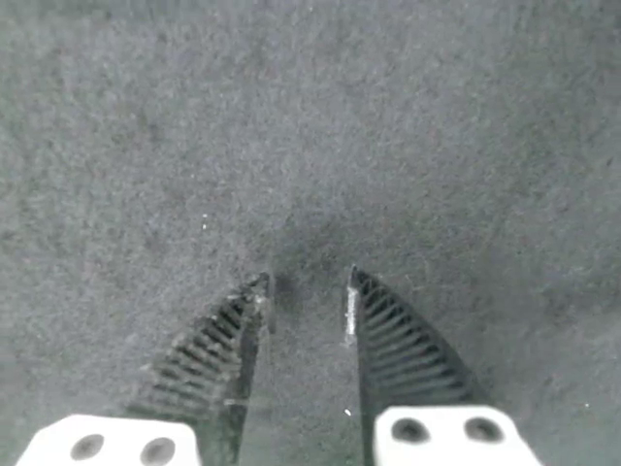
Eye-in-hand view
<question>Of the spot at pixel column 501, row 61 and the spot at pixel column 411, row 415, which lies nearer to the camera?</question>
<answer>the spot at pixel column 411, row 415</answer>
<question>depth of the spot at pixel column 212, row 98</question>
<answer>around 112 millimeters</answer>
<question>How long would a straight line from the spot at pixel column 501, row 61 to the spot at pixel column 566, row 77 be?</question>
<answer>around 20 millimeters</answer>
